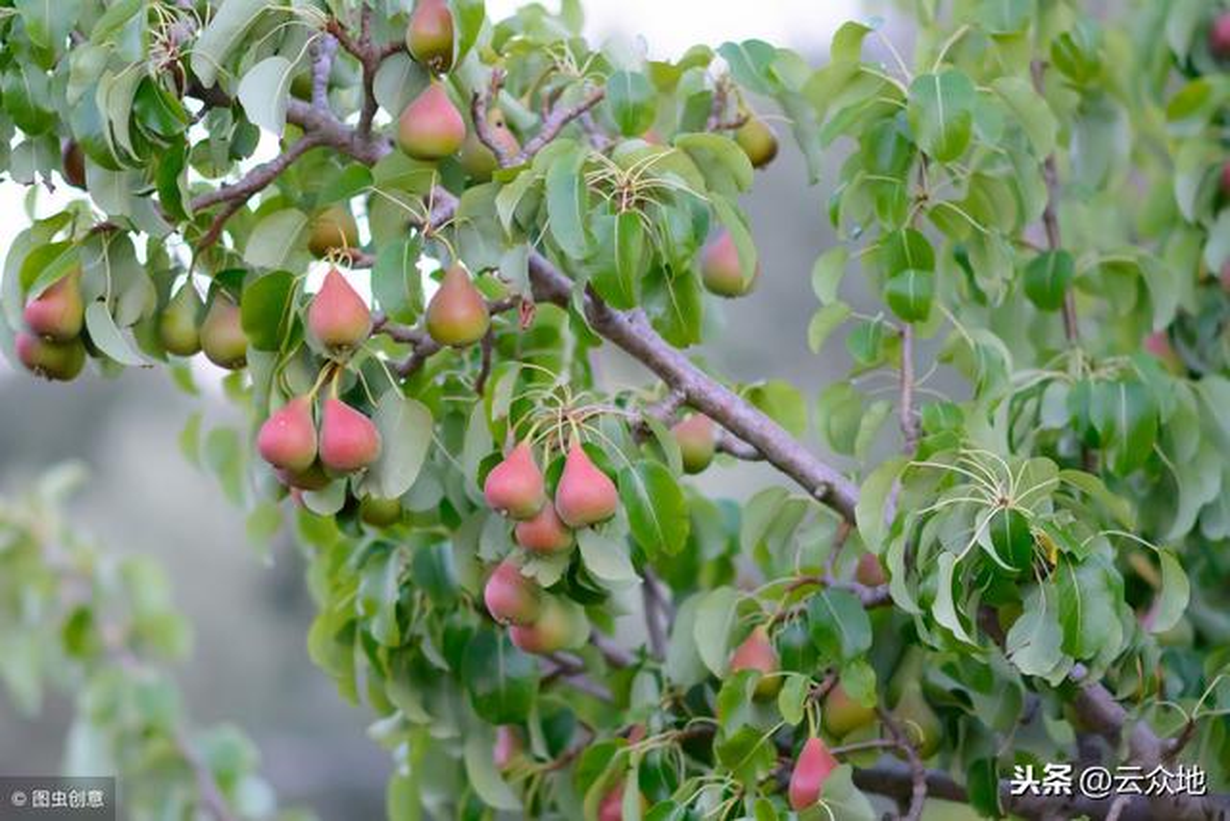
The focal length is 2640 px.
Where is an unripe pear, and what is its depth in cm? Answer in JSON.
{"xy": [585, 491], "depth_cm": 181.9}
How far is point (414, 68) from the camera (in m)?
1.882
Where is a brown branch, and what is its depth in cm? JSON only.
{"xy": [558, 124], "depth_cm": 199.4}
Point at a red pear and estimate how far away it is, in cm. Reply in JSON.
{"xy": [339, 314], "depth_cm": 182.1}
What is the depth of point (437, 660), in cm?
214.8
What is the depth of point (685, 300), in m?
1.882
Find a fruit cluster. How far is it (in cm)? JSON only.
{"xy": [542, 539], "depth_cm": 185.1}
